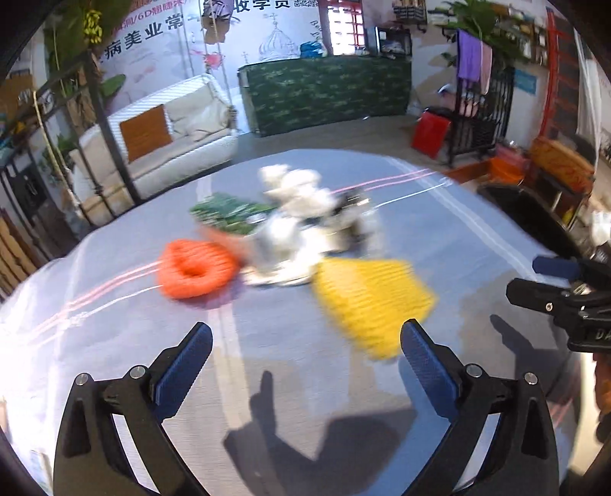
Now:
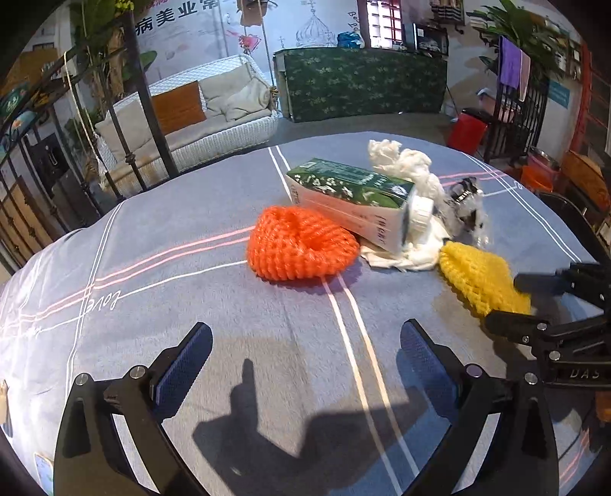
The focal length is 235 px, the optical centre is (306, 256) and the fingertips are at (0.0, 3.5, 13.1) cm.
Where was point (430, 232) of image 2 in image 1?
[303, 249]
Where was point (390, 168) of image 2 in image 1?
[275, 192]
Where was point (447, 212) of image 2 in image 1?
[333, 226]
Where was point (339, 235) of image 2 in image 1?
[217, 261]
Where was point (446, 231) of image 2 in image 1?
[329, 245]
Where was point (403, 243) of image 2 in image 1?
[269, 263]
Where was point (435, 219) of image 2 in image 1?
[320, 233]
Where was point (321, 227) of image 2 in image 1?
[203, 255]
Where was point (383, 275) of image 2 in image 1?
[258, 291]
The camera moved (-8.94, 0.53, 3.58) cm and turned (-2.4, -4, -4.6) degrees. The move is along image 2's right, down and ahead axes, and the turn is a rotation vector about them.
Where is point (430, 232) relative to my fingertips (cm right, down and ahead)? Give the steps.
Same point in image 1: (303, 249)
Lens distortion: too large to triangulate
Depth by eye ≈ 17.6 cm
Right of the camera ≈ 10.3 cm
Down from the camera ≈ -2.0 cm
From the fingertips = (right, down, depth) − fingertips = (10.3, -2.0, 17.6) − (0.0, 3.5, 13.1) = (10.3, -5.5, 4.5) cm
Is that point where the fingertips would close? no
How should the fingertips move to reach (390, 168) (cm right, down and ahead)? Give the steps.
Same point in image 1: (275, 192)
Lens distortion: too large to triangulate
Depth by eye ≈ 20.7 cm
Right of the camera ≈ 8.2 cm
Down from the camera ≈ -8.5 cm
From the fingertips = (right, down, depth) − fingertips = (8.2, -8.5, 20.7) − (0.0, 3.5, 13.1) = (8.2, -12.0, 7.6) cm
Is that point where the fingertips would close? no
